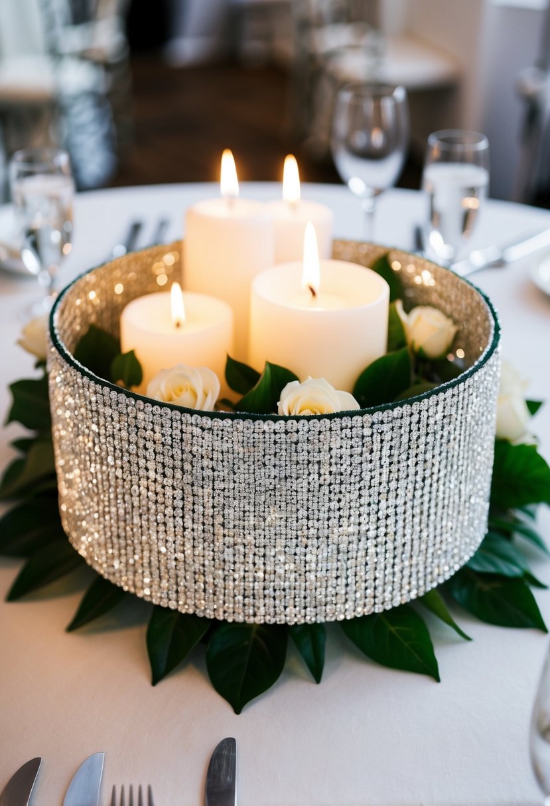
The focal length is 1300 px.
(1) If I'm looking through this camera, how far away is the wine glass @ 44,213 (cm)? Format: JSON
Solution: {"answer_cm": 124.5}
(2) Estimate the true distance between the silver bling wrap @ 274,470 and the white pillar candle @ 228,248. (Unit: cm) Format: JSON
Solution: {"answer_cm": 24.5}
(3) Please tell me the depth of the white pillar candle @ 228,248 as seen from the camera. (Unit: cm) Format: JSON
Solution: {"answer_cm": 97.5}
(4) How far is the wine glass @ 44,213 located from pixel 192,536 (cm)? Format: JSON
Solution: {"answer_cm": 52.9}
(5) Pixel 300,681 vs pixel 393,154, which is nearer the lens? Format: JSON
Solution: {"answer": "pixel 300,681"}
